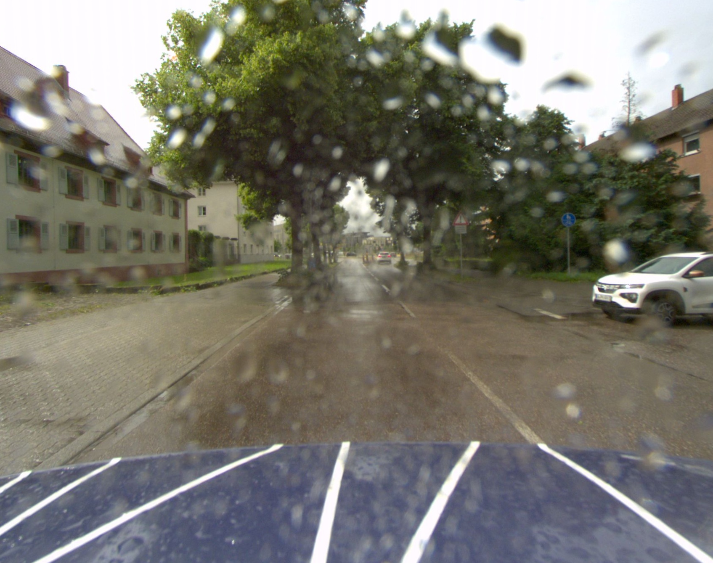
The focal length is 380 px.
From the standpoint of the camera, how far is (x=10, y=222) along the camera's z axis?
16514 mm

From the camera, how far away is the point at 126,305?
1134 centimetres

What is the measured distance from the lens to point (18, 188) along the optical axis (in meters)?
16.9

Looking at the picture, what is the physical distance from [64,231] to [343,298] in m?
17.0

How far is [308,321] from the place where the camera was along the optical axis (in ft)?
30.0

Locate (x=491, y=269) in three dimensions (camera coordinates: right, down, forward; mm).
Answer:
(8887, -872, 25626)

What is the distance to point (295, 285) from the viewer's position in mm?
17715

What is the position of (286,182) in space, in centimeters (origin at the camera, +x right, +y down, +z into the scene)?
(-343, -484, 1817)

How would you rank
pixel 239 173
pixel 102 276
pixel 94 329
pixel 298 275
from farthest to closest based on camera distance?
pixel 102 276
pixel 298 275
pixel 239 173
pixel 94 329

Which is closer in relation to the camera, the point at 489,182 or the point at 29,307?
the point at 29,307

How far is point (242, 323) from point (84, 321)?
11.8ft

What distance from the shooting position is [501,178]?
30407mm

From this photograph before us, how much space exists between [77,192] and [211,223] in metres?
31.8

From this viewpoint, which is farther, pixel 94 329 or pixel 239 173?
pixel 239 173

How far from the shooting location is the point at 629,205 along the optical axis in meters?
18.3

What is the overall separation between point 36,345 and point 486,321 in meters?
8.84

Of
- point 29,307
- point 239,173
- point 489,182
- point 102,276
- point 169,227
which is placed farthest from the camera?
point 169,227

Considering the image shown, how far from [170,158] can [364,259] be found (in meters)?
38.7

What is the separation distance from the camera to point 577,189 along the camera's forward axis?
69.8 feet

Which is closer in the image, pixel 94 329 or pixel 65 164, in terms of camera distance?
pixel 94 329

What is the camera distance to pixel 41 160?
1816 cm

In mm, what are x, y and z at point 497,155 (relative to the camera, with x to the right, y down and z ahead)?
(9498, -8524, 25476)

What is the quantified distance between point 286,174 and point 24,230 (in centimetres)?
1260
